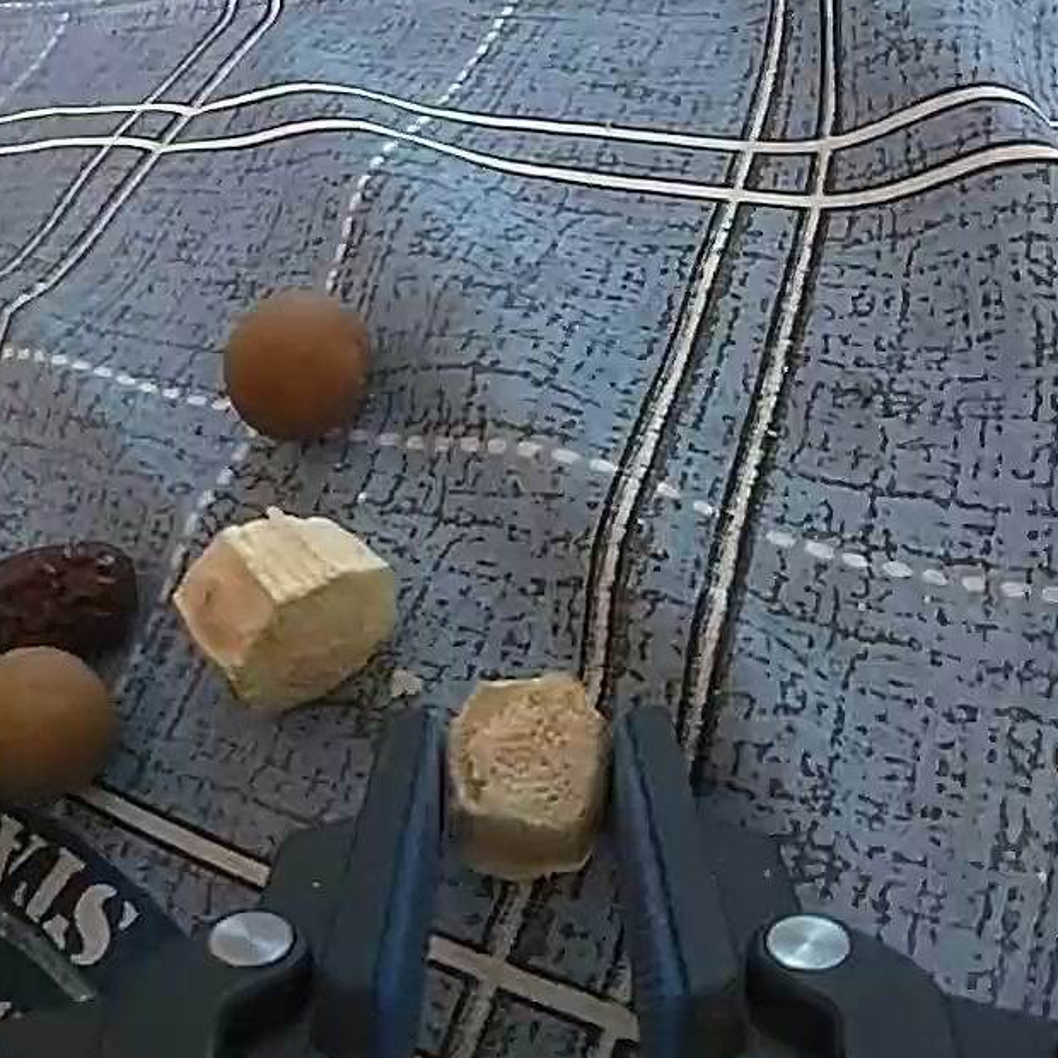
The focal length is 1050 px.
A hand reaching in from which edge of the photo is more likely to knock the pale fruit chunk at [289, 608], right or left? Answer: Left.
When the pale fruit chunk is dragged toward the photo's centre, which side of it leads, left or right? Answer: Right.
